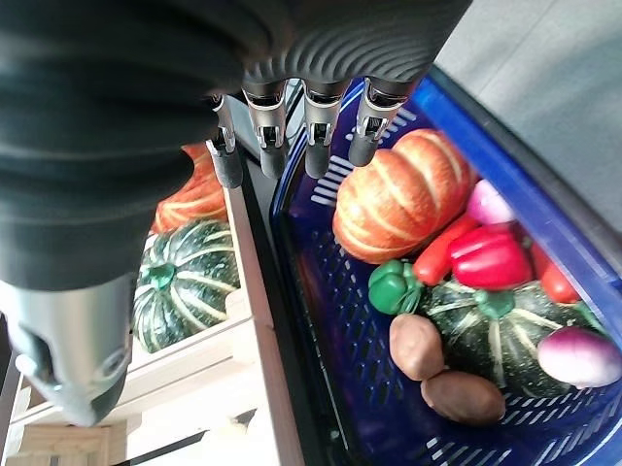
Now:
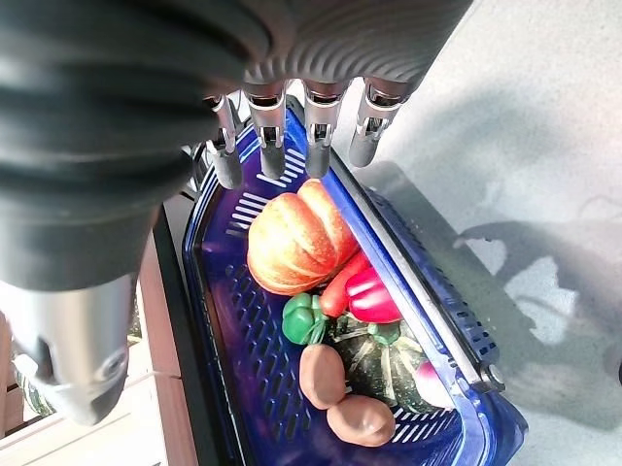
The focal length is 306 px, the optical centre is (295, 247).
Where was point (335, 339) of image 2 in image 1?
[430, 311]
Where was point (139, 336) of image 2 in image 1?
[237, 286]
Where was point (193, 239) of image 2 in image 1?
[282, 202]
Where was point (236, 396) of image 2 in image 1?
[326, 354]
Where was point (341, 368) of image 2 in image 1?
[438, 340]
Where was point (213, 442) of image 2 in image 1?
[305, 393]
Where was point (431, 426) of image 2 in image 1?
[550, 412]
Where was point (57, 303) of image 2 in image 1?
on the gripper
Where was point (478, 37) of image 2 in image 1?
out of view
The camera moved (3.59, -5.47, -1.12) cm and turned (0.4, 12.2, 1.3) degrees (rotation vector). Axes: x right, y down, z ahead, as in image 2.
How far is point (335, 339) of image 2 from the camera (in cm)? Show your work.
Match in image 1: (430, 311)
Lens distortion: small
Without the rotation = (430, 311) rotated by (-0.4, -12.2, -1.3) degrees = (359, 307)
Shift in y = 307 − 339 = -32 px
Pixels from centre = 307 − 247 = 60 px
Depth = (focal length × move down − pixels from centre × move ahead) ÷ shift = (306 × (-5.47) − 60 × (-1.12)) ÷ (-32) = (-1673.82 − (-67.2)) ÷ (-32) = -1606.62 ÷ (-32) = 50.2 cm
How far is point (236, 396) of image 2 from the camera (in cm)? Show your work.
Match in image 1: (326, 354)
Lens distortion: small
Without the rotation = (326, 354) rotated by (-0.4, -12.2, -1.3) degrees = (263, 356)
Shift in y = 356 − 396 = -40 px
Pixels from centre = 356 − 247 = 109 px
Depth = (focal length × move down − pixels from centre × move ahead) ÷ shift = (306 × (-5.47) − 109 × (-1.12)) ÷ (-40) = (-1673.82 − (-122.08)) ÷ (-40) = -1551.74 ÷ (-40) = 38.8 cm
